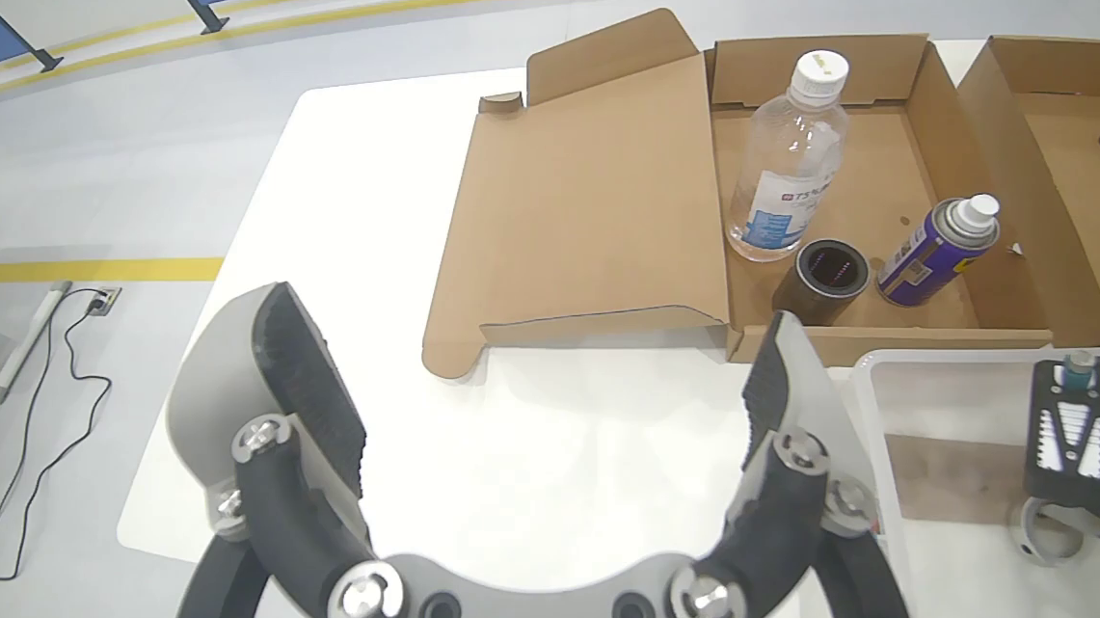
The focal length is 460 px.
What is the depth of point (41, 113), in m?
2.506
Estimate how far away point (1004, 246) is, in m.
0.334
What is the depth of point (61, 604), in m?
1.105
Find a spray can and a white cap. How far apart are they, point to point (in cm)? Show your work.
Spray can: pixel (963, 228), depth ≈ 29.4 cm
White cap: pixel (821, 72), depth ≈ 27.1 cm
Offset across the image ≈ 14.4 cm
Depth offset = 29.4 − 27.1 = 2.3 cm
Straight-line distance = √(offset across the image² + depth offset²) = √(14.4² + 2.3²) = 14.6 cm
